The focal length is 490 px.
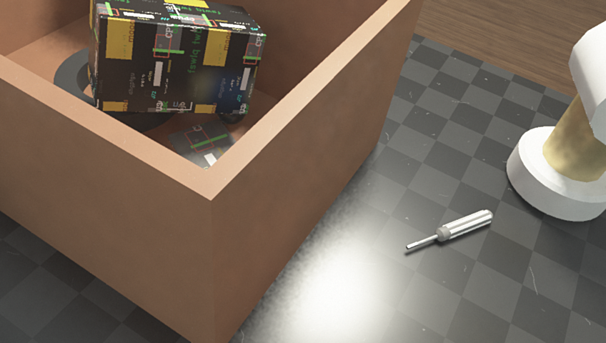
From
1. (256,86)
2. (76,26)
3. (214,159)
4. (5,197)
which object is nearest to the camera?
(5,197)

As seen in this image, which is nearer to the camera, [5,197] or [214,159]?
[5,197]

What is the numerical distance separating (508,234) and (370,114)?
6.46 inches

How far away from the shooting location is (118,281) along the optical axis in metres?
0.34

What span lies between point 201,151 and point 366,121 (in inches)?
6.06

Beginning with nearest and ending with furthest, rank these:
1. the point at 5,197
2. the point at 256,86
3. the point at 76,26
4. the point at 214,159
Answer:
the point at 5,197
the point at 214,159
the point at 256,86
the point at 76,26

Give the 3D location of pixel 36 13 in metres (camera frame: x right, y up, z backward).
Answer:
(-0.278, 0.165, -0.515)

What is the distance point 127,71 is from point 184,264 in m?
0.18

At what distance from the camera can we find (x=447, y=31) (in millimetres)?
1903

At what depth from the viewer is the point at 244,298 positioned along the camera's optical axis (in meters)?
0.32

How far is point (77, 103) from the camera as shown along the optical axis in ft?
0.77

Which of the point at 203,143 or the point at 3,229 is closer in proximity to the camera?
the point at 3,229

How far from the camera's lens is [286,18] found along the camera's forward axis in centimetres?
44.2

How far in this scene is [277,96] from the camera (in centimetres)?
50.9

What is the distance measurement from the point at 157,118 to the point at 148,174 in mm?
254

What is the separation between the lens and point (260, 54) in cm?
41.0

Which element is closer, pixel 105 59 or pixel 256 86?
pixel 105 59

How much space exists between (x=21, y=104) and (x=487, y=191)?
1.264 feet

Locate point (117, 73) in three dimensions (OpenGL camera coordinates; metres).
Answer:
(-0.139, 0.073, -0.371)

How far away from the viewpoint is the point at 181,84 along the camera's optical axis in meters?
0.40

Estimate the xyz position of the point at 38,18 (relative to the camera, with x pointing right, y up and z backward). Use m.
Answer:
(-0.279, 0.161, -0.520)

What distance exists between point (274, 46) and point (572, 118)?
27.0 cm

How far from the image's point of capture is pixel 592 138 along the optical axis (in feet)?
1.33
